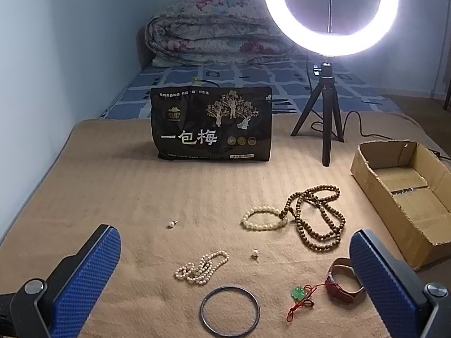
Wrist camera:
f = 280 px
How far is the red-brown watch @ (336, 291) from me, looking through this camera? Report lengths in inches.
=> 11.3 in
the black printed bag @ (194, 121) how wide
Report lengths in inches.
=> 5.5 in
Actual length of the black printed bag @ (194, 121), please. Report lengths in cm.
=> 23.2 cm
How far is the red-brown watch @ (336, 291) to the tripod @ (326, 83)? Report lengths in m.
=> 0.387 m
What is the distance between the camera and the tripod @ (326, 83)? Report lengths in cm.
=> 51.7 cm
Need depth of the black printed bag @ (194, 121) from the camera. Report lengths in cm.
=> 52.6 cm
